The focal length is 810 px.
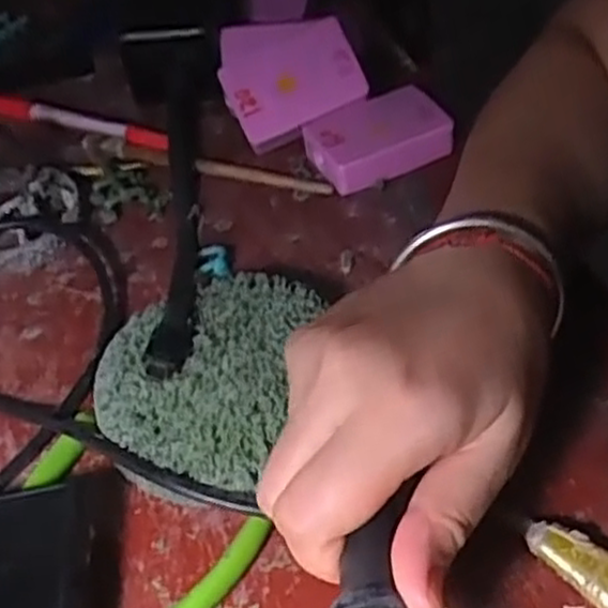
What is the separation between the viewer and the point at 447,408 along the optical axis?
220 millimetres

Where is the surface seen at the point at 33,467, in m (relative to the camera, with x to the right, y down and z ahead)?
(-0.105, 0.065, 0.327)

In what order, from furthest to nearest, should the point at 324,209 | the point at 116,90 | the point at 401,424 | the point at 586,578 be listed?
the point at 116,90, the point at 324,209, the point at 586,578, the point at 401,424

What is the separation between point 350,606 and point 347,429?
48mm

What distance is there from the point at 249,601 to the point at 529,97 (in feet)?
0.800

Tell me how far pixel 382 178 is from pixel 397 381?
0.222 metres

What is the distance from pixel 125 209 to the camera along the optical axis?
1.409 feet

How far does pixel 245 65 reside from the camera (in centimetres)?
43.3

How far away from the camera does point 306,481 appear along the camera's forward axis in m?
0.221

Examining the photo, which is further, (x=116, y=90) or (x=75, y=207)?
(x=116, y=90)

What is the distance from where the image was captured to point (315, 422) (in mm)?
232

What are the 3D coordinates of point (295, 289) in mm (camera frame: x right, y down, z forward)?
(-3, -6, 350)

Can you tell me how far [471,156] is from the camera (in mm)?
365

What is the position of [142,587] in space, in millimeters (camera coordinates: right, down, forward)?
(-57, 100, 286)

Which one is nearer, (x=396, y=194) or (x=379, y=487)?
(x=379, y=487)

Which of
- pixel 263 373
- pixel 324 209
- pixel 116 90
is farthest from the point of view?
pixel 116 90

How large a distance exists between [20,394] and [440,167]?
0.766 feet

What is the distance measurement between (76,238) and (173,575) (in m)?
0.193

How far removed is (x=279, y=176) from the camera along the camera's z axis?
1.441 feet

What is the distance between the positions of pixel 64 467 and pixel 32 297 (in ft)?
0.351

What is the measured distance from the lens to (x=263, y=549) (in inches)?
11.27

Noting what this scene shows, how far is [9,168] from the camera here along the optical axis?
45.1 centimetres

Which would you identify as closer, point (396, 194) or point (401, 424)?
point (401, 424)
